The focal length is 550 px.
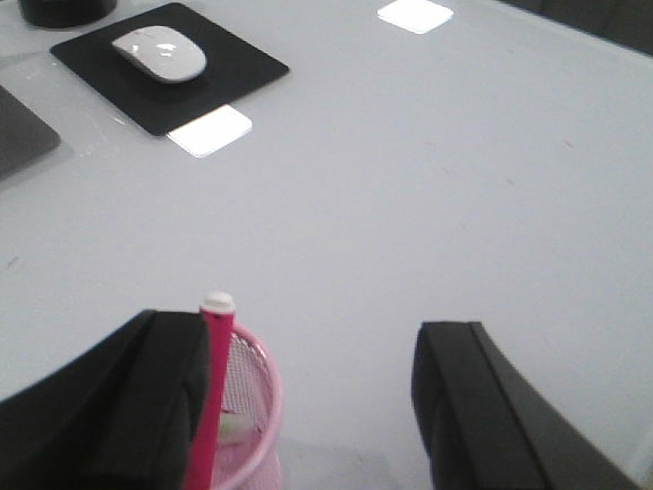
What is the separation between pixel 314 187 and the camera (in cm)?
45.9

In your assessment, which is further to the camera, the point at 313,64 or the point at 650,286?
the point at 313,64

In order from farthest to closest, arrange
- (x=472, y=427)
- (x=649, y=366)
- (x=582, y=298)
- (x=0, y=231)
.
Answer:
(x=0, y=231), (x=582, y=298), (x=649, y=366), (x=472, y=427)

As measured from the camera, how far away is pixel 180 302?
382 mm

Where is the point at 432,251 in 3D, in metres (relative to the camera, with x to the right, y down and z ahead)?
(0.079, 0.005, 0.416)

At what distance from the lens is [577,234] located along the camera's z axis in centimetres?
43.2

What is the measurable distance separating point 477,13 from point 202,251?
18.22 inches

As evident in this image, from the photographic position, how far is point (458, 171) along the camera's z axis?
1.558 feet

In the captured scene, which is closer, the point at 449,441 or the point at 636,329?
the point at 449,441

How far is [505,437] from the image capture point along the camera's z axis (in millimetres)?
83

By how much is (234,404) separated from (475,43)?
50.4cm

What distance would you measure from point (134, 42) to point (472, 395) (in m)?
0.556

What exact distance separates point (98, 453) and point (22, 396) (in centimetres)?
1.4

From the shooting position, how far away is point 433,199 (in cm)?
45.3

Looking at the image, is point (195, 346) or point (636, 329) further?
point (636, 329)

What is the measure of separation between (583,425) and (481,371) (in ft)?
0.921

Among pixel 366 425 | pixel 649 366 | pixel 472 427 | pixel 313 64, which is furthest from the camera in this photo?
pixel 313 64

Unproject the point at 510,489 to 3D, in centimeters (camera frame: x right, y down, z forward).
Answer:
(2.4, 3.2, 7.5)

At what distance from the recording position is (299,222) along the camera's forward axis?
0.432 m

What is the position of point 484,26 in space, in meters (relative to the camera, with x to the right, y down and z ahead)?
(0.182, -0.251, 0.639)

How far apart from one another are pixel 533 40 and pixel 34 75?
1.747 ft

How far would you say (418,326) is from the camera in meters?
0.374

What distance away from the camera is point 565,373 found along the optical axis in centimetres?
35.5
